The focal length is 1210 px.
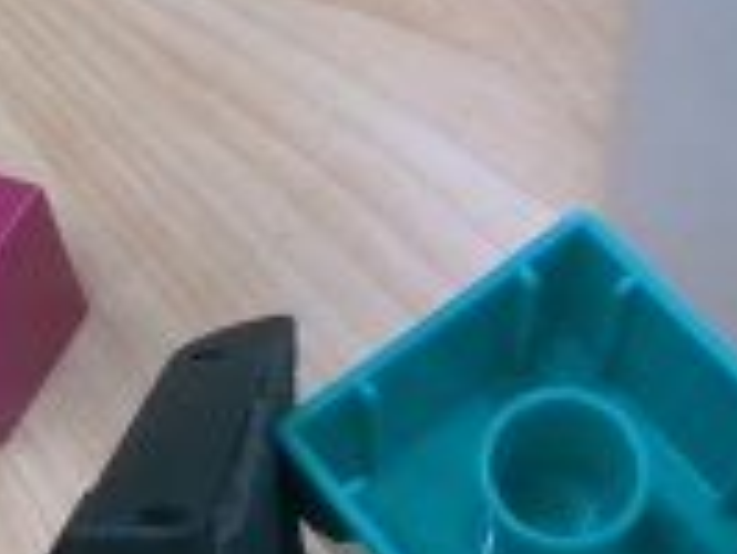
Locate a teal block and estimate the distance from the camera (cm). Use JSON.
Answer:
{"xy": [562, 490], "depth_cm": 9.9}

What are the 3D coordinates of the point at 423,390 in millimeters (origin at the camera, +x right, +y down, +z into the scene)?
(5, 9, 97)

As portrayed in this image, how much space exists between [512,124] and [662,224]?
0.201 ft

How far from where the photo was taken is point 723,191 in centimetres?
15.6

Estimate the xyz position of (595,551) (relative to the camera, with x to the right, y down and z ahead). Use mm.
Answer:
(16, 20, 85)

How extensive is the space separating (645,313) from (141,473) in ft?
0.134

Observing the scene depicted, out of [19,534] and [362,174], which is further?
[362,174]

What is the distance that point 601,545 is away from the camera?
0.278 ft

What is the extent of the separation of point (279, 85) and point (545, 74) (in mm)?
53

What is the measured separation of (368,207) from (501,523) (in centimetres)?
13.8

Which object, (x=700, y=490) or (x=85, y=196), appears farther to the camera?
(x=85, y=196)

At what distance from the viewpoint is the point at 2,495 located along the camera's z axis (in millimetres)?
188

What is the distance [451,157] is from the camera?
227 millimetres

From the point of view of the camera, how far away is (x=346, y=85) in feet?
0.784

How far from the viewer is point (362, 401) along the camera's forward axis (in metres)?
0.093

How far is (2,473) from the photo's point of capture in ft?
0.624

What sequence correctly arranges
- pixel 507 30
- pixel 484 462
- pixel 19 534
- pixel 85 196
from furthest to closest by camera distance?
pixel 507 30 > pixel 85 196 > pixel 19 534 > pixel 484 462

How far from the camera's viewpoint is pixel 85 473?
190 mm
